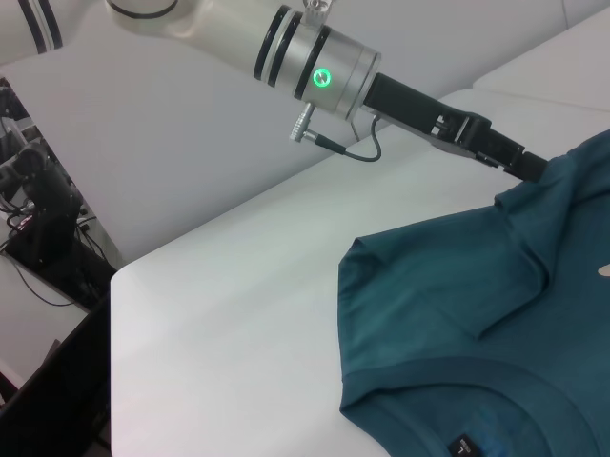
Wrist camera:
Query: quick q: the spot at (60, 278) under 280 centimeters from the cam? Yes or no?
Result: yes
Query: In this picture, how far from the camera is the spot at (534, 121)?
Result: 70.5 centimeters
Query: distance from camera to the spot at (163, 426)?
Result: 48.7 centimeters
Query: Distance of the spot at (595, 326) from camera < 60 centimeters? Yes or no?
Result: yes
